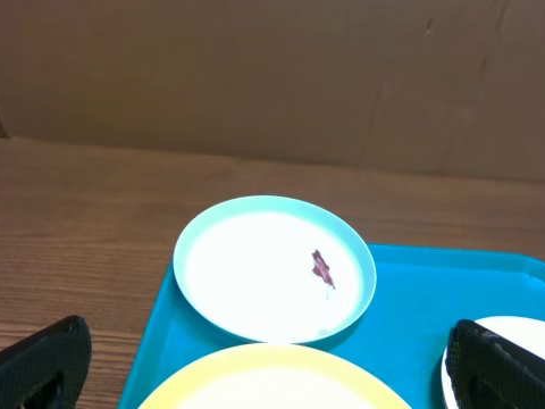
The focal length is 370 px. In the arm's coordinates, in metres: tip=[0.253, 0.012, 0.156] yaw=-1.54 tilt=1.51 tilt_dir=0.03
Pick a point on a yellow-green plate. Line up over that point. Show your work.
Yellow-green plate: pixel (273, 381)
Where the gripper would land: below the picture
Offset right in the picture ≈ 0.019 m
Offset up in the picture ≈ 0.095 m
Picture right, in the arm's axes = (cos(yaw), sin(yaw)) = (cos(-1.54), sin(-1.54)) = (0.031, -1.000)
Picture up, in the arm's axes = (-sin(yaw), cos(yaw)) = (1.000, 0.031)
Move = offset right × picture right + offset up × picture up = 0.019 × (0.031, -1.000) + 0.095 × (1.000, 0.031) = (0.096, -0.016) m
Goal = tip + move = (0.253, 0.012) + (0.096, -0.016) = (0.349, -0.004) m
Length of the move = √(0.096² + (-0.016)²) = 0.097 m
Lined up before moving (within 0.02 m)? 0.097 ≥ 0.02, so no
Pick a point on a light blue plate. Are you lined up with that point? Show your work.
Light blue plate: pixel (273, 267)
Where the gripper would land: below the picture
Offset right in the picture ≈ 0.019 m
Offset up in the picture ≈ 0.219 m
Picture right, in the arm's axes = (cos(yaw), sin(yaw)) = (cos(-1.54), sin(-1.54)) = (0.031, -1.000)
Picture up, in the arm's axes = (-sin(yaw), cos(yaw)) = (1.000, 0.031)
Move = offset right × picture right + offset up × picture up = 0.019 × (0.031, -1.000) + 0.219 × (1.000, 0.031) = (0.220, -0.012) m
Goal = tip + move = (0.253, 0.012) + (0.220, -0.012) = (0.473, 0.000) m
Length of the move = √(0.220² + (-0.012)²) = 0.220 m
Lined up (within 0.02 m)? 0.220 ≥ 0.02, so no
